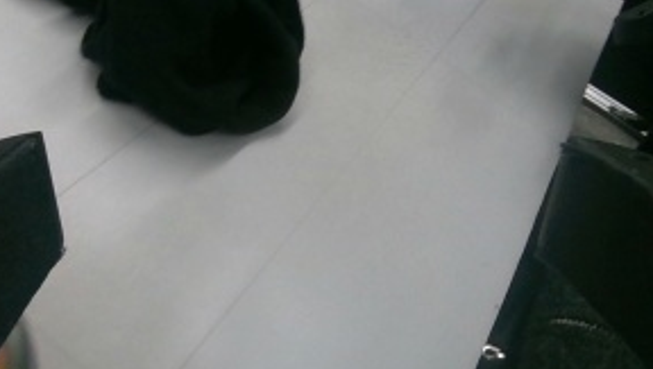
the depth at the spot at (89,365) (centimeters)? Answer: Around 17.9 cm
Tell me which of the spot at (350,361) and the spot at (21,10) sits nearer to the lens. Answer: The spot at (350,361)
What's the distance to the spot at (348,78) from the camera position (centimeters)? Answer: Around 32.5 cm
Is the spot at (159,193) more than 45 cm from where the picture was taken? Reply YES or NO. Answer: NO
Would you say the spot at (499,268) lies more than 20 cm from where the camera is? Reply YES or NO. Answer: YES
